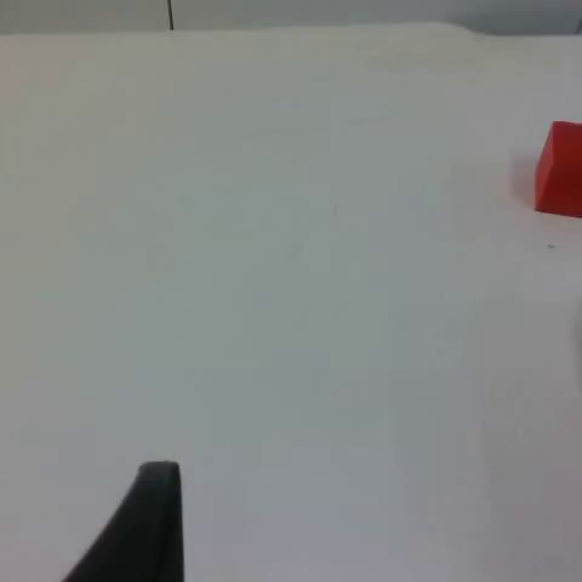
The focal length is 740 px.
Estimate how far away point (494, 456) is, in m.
0.43
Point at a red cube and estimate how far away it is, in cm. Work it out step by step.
Pixel: (560, 171)
Edges: (557, 121), (557, 214)
Size in pixels = 214 - 121 = 93 px
True size ≈ 6.7 cm
Distance from the camera = focal length * true size / size in pixels = 740 * 6.7 / 93 = 53.3 cm
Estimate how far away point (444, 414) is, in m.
0.45
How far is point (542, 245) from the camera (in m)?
0.54
